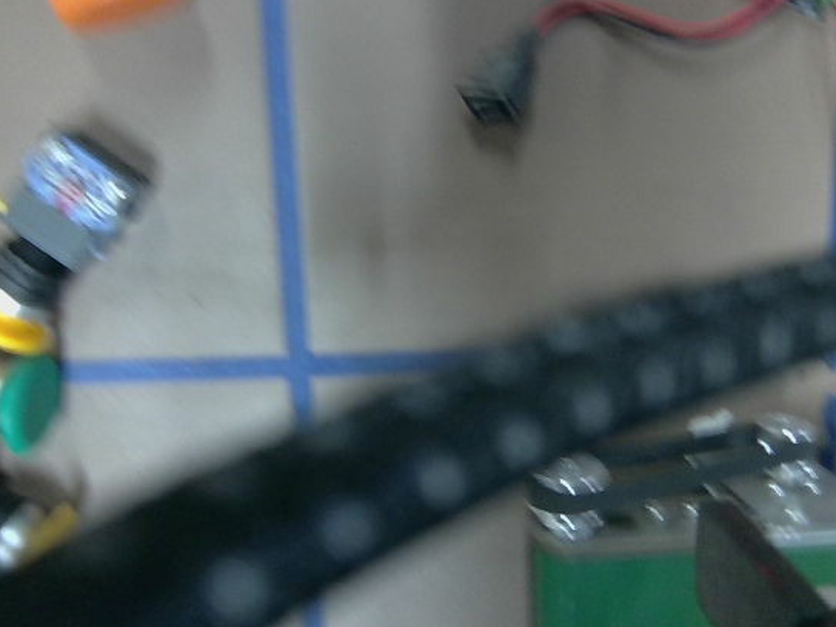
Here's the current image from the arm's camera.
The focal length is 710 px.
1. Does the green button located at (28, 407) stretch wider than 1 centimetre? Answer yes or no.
Yes.
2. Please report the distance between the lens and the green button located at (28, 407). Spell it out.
Twenty-nine centimetres.
